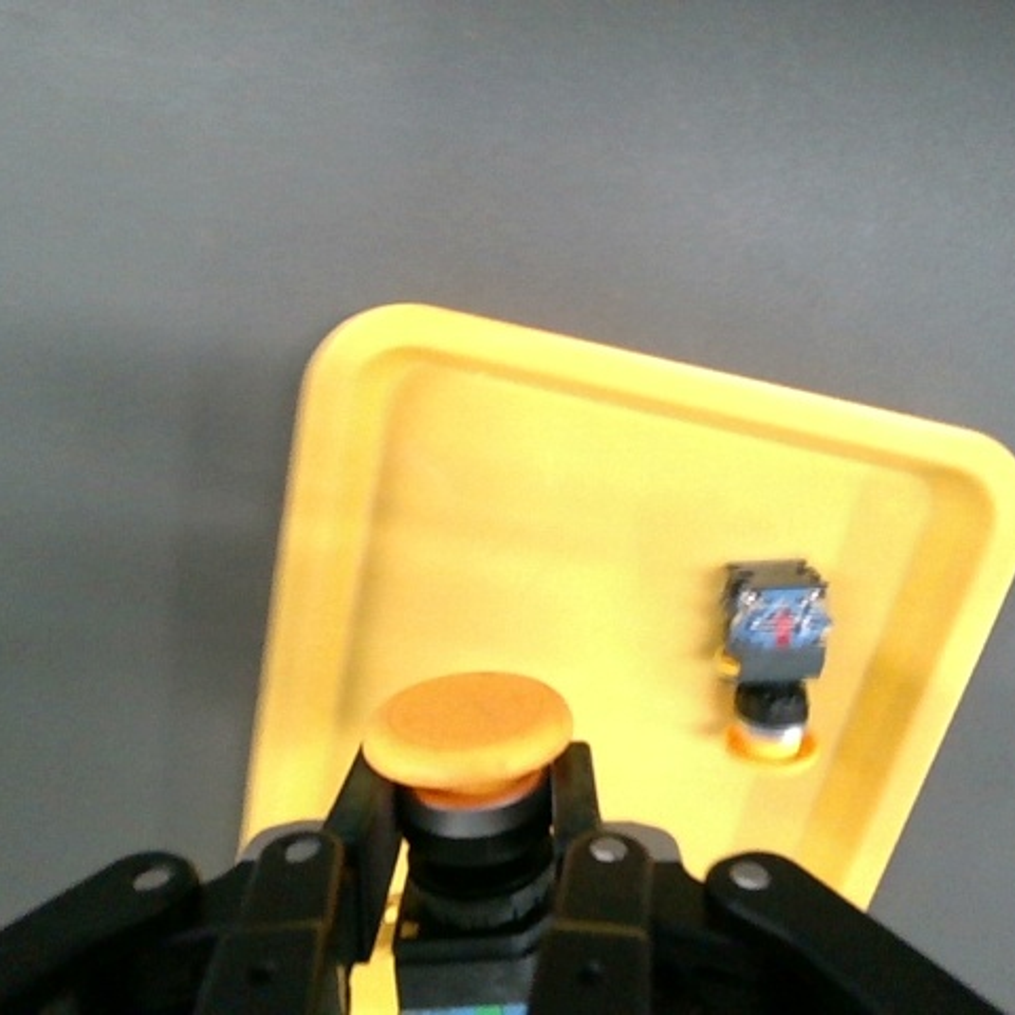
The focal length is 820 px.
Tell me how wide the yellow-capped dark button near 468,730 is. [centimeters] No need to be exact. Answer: My estimate is 4 cm.
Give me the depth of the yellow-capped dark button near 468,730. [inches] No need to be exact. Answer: About 6 in.
